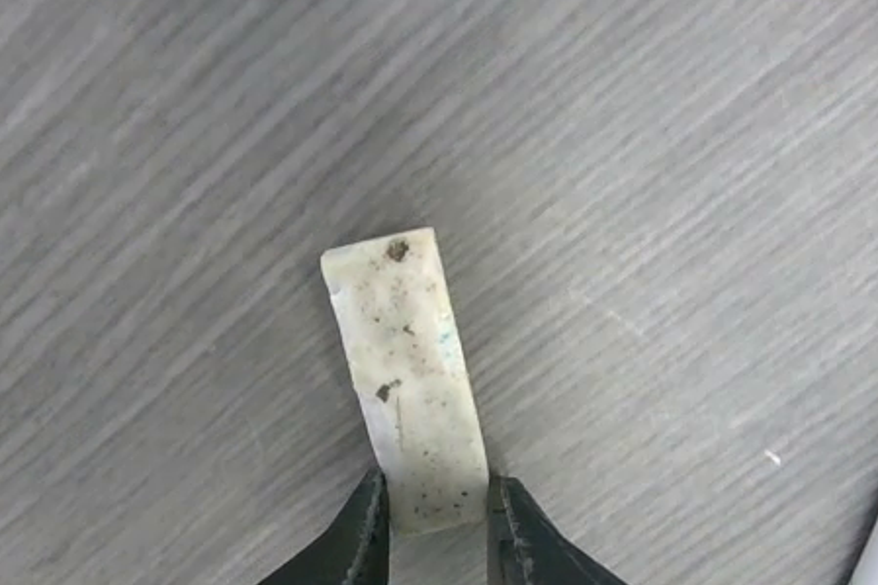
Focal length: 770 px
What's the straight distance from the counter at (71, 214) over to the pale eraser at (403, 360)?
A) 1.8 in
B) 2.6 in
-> B
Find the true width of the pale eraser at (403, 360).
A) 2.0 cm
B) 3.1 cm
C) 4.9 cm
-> A
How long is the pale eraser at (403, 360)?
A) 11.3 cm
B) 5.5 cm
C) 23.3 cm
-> B
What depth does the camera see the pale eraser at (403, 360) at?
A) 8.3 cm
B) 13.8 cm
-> B
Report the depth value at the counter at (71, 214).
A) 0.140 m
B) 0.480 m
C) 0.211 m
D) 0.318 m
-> A
